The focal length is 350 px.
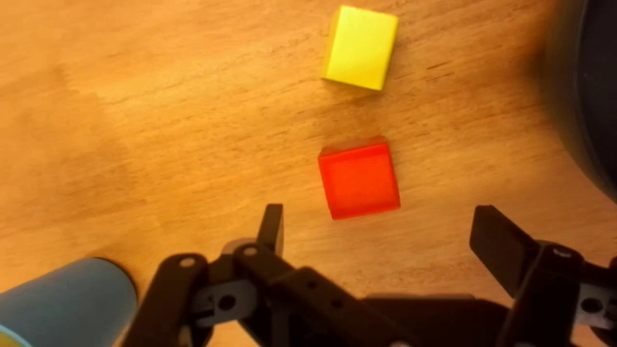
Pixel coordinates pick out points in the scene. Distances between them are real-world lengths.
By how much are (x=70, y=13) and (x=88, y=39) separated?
17mm

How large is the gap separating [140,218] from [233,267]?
0.15 metres

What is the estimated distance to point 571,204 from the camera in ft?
0.66

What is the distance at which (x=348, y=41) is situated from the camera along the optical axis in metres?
0.17

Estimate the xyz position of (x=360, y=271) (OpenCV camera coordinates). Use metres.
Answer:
(0.032, 0.061, 0.227)

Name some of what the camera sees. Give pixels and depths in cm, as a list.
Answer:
- yellow block (361, 47): 16.8 cm
- orange-red block (360, 181): 18.2 cm

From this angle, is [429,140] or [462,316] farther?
[429,140]

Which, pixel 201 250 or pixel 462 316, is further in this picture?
pixel 201 250

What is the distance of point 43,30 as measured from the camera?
21.1 cm

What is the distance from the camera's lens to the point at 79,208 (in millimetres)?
238

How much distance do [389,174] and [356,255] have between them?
0.07 metres

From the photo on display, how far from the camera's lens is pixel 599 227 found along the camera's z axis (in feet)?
0.67

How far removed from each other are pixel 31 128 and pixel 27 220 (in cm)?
6.5

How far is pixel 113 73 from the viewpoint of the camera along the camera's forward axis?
21.3cm

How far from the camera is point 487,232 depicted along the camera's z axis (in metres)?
0.15

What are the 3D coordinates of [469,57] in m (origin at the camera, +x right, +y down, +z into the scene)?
(0.085, -0.063, 0.189)

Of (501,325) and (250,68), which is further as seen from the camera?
(250,68)

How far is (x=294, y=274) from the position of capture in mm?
96
